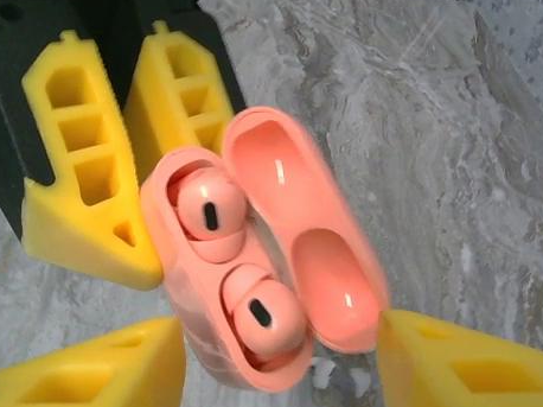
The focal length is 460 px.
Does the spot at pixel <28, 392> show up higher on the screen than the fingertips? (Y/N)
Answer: N.
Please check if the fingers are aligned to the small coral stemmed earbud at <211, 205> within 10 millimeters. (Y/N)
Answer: N.
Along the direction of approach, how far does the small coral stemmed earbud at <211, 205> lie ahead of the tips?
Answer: Approximately 1.7 centimeters.
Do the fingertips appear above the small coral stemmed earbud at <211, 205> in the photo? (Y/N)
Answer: N.
